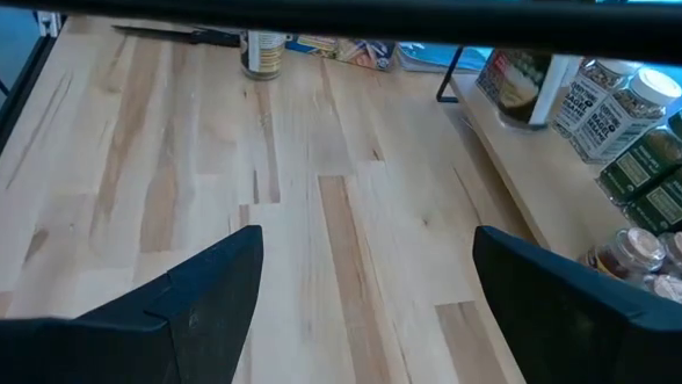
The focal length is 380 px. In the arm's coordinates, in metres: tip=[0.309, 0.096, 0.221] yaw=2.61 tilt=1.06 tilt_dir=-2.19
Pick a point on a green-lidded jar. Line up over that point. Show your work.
Green-lidded jar: at (665, 150)
Where the gripper would land: below the picture
Gap right in the picture ≈ 0.334 m
Gap up in the picture ≈ 0.201 m
Picture right, in the arm's axes = (cos(yaw), sin(yaw)) = (cos(2.61), sin(2.61)) = (-0.862, 0.507)
Picture up, in the arm's axes = (-sin(yaw), cos(yaw)) = (-0.507, -0.862)
Move = gap right * picture right + gap up * picture up = 0.334 * (-0.862, 0.507) + 0.201 * (-0.507, -0.862) = (-0.390, -0.004) m
Goal = tip + move = (0.309, 0.096) + (-0.390, -0.004) = (-0.081, 0.092) m
Distance to move = sqrt((-0.390)^2 + (-0.004)^2) = 0.390 m
Already lined up (within 0.02 m)? 0.390 >= 0.02, so no
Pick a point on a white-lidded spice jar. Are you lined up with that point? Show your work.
White-lidded spice jar: at (602, 75)
Where the gripper would land: below the picture
Gap right in the picture ≈ 0.311 m
Gap up in the picture ≈ 0.304 m
Picture right, in the arm's axes = (cos(yaw), sin(yaw)) = (cos(2.61), sin(2.61)) = (-0.862, 0.507)
Picture up, in the arm's axes = (-sin(yaw), cos(yaw)) = (-0.507, -0.862)
Move = gap right * picture right + gap up * picture up = 0.311 * (-0.862, 0.507) + 0.304 * (-0.507, -0.862) = (-0.422, -0.104) m
Goal = tip + move = (0.309, 0.096) + (-0.422, -0.104) = (-0.113, -0.008) m
Distance to move = sqrt((-0.422)^2 + (-0.104)^2) = 0.435 m
Lined up (within 0.02 m)? 0.435 >= 0.02, so no
